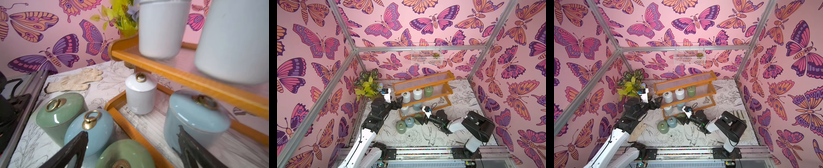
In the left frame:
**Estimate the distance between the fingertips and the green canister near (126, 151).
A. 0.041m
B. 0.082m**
A

